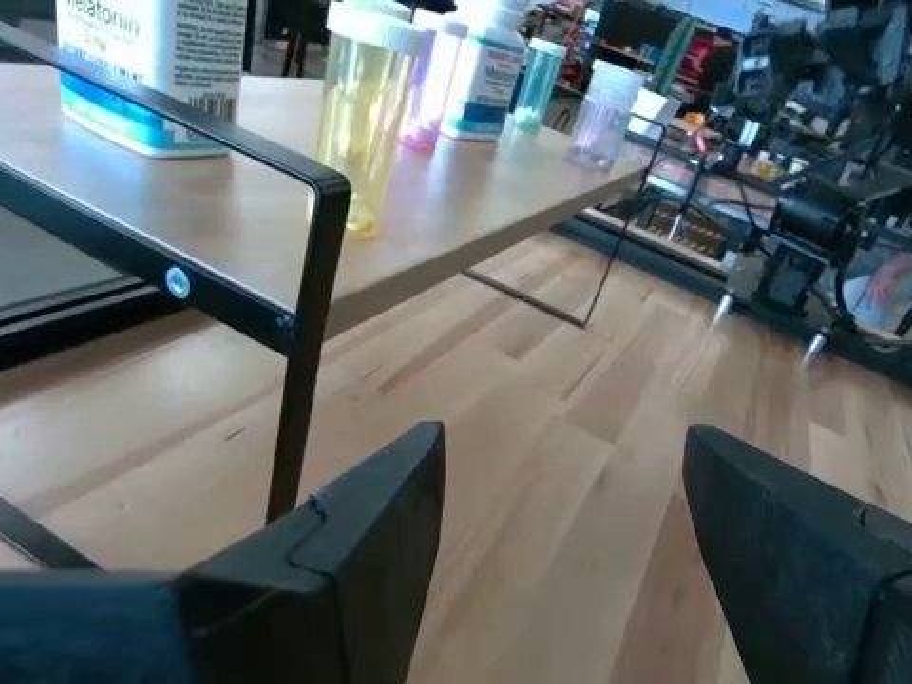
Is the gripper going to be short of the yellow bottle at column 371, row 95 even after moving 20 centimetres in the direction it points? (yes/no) No
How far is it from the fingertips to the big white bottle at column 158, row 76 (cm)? 16.9 centimetres
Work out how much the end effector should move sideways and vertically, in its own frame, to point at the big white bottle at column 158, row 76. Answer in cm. Left 11.8 centimetres, then up 6.9 centimetres
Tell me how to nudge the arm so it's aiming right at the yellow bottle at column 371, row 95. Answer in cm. Left 5.0 centimetres, then up 6.3 centimetres
